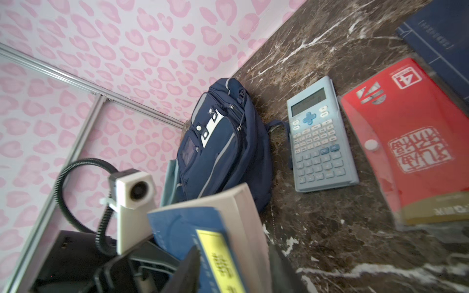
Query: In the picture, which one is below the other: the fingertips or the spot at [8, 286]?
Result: The spot at [8, 286].
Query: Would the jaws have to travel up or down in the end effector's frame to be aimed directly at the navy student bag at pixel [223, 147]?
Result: Down.
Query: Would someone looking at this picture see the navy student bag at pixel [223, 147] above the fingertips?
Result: Yes.
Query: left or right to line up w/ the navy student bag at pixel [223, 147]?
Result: Left.
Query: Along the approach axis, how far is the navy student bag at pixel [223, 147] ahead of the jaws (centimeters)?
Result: 27.4 cm.
